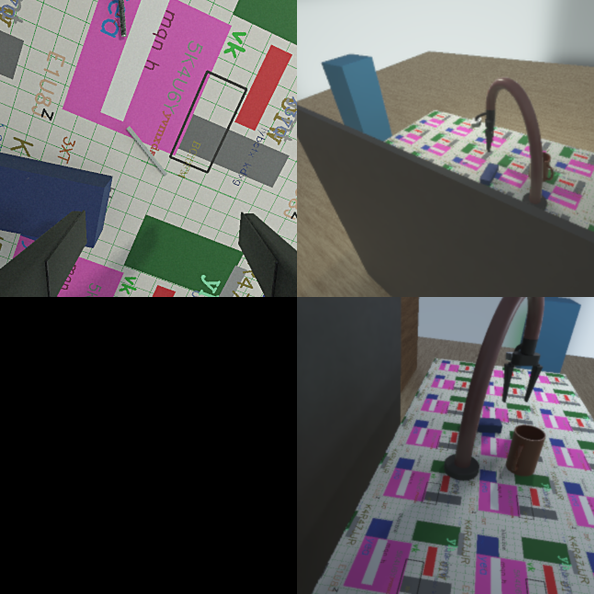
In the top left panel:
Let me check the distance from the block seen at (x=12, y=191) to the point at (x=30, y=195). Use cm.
About 1.3 cm.
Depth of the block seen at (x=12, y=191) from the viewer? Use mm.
Looks like 185 mm.
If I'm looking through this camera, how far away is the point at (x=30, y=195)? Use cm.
Maybe 18.4 cm.
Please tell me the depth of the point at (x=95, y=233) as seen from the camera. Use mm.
I'd say 186 mm.
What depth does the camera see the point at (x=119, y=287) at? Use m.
It's roughly 0.225 m from the lens.
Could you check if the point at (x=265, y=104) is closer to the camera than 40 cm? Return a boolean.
true
